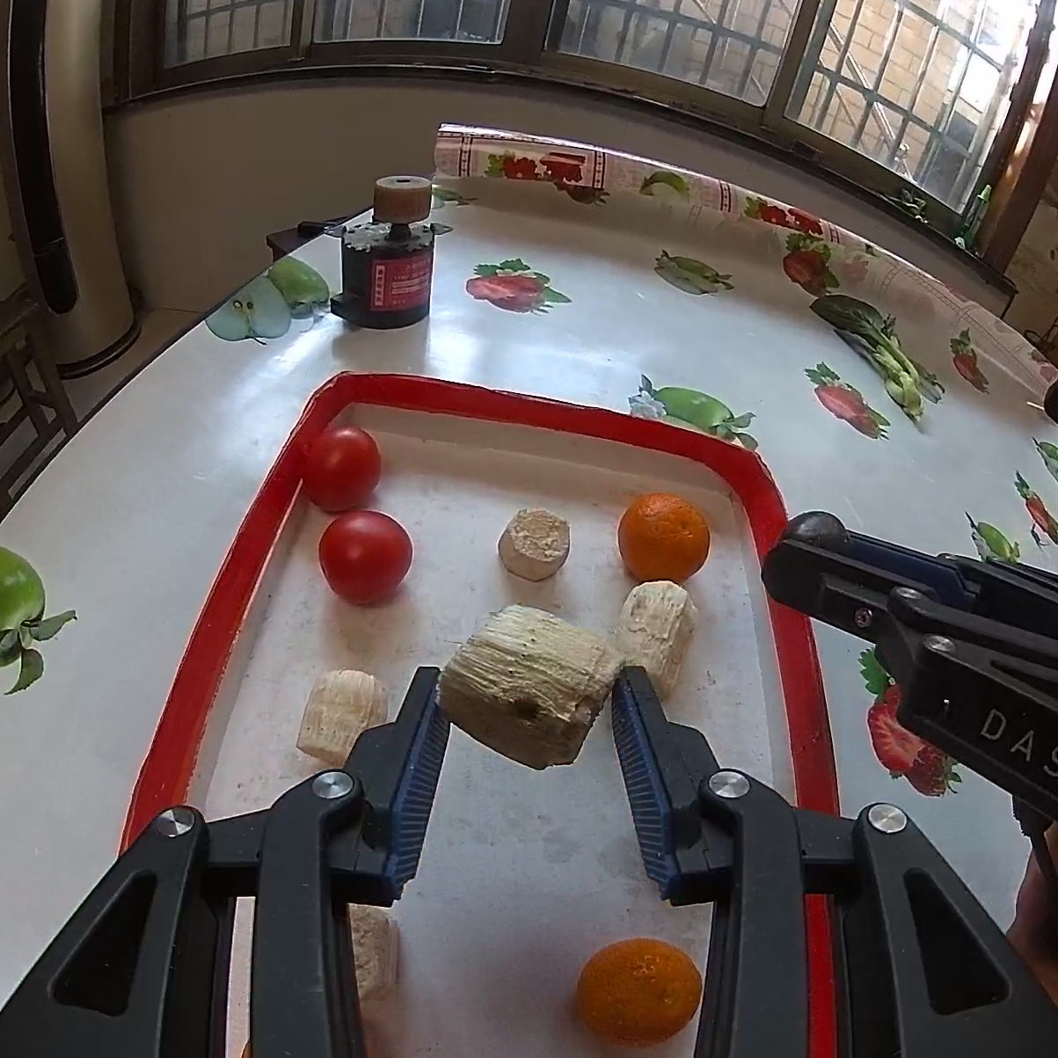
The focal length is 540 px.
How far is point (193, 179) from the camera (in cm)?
115.8
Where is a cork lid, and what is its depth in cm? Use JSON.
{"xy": [402, 197], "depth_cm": 25.1}
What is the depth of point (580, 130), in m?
0.998
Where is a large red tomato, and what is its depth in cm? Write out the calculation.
Position in the image: (362, 550)
Endpoints: (342, 598), (384, 514)
Size in the image = sqrt((384 - 342)**2 + (598 - 514)**2) = 94 px
Actual size ~ 3.2 cm
Depth = focal length * actual size / size in the image = 540 * 3.2 / 94 = 18.4 cm
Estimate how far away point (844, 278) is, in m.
0.495
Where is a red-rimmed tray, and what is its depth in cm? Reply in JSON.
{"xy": [171, 756], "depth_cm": 12.3}
